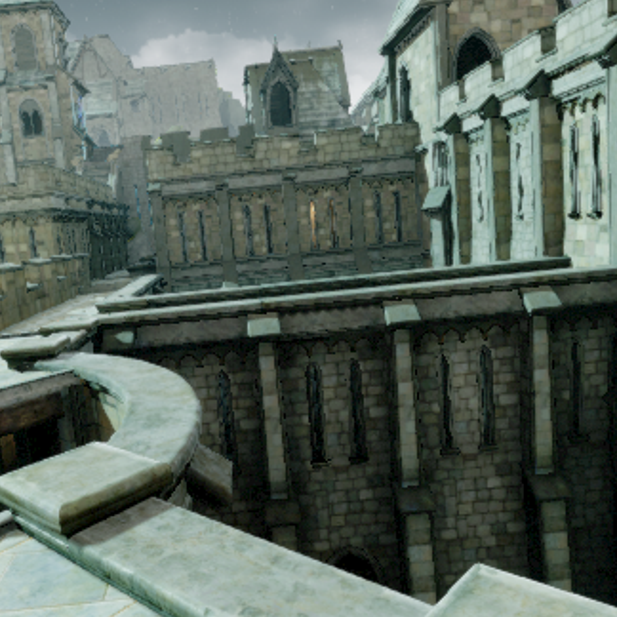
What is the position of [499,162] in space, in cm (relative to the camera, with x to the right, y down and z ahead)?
(635, -498, 2186)

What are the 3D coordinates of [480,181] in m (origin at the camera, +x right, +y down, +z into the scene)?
(6.34, -4.82, 24.21)

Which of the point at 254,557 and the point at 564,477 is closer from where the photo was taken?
the point at 254,557

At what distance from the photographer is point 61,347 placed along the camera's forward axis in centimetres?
1008

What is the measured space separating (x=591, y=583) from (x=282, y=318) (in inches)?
407

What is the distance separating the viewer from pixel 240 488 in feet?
49.8

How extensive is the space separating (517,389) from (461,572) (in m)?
4.83

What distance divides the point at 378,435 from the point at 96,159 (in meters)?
44.4

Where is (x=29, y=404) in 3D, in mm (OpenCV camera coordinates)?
(-4098, 1406, 8440)

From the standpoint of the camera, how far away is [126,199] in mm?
48881

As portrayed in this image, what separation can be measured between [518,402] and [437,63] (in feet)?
55.2

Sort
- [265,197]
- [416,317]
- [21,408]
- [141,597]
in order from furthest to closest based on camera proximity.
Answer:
[265,197], [416,317], [21,408], [141,597]

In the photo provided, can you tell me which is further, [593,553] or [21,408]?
[593,553]

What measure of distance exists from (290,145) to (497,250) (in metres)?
11.7

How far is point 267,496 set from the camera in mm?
14780

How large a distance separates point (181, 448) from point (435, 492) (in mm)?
11775

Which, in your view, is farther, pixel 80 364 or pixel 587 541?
pixel 587 541

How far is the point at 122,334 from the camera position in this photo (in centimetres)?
1378

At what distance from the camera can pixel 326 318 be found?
14691 millimetres

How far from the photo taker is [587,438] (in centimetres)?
1608

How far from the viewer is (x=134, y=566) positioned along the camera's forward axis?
3404 mm

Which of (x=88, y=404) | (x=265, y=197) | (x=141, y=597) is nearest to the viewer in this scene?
(x=141, y=597)

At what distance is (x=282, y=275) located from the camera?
29.9m
